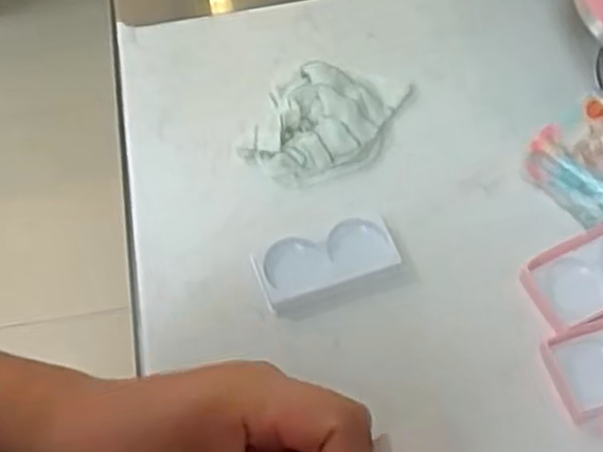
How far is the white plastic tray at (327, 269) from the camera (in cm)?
78.2
